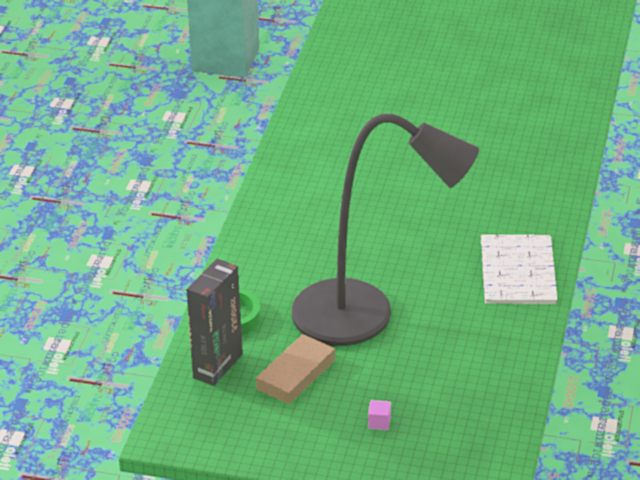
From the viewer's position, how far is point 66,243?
16.088 ft

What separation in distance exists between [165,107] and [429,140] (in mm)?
2439

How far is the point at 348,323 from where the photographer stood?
10.595ft

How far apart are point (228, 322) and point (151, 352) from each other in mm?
1487

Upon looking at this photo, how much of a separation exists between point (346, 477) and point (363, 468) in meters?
0.031

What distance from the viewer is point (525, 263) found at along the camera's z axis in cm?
335.6

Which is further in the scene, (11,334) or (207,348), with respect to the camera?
(11,334)

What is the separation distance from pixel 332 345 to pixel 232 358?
6.46 inches

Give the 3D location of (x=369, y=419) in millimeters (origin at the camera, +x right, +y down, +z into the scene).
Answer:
(75, 271, 3051)

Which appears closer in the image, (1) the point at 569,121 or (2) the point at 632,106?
(1) the point at 569,121

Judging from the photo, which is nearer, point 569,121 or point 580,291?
point 569,121

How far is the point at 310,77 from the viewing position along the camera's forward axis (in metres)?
3.825

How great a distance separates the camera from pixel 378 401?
3.065 m

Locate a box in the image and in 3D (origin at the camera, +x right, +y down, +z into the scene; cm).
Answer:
[295,369], at (-3.8, 20.1, 313.3)

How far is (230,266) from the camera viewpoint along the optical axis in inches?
121.53

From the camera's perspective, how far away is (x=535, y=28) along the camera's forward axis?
394.8cm

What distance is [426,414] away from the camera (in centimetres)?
308.5

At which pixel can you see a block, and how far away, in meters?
(379,415), 3.043 meters

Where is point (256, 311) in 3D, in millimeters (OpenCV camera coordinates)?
(-102, 115, 3247)
